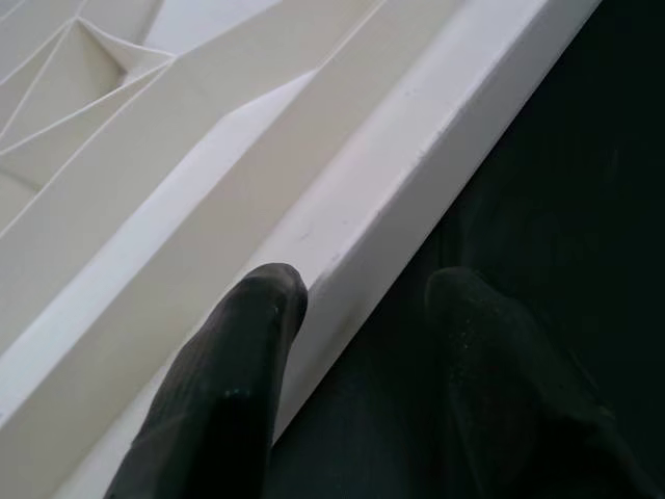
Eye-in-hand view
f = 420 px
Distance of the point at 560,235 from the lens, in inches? That's 4.9 in.
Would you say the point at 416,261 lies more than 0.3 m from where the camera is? no
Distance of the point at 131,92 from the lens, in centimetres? I'd say 18.0 cm.
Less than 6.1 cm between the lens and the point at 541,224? no
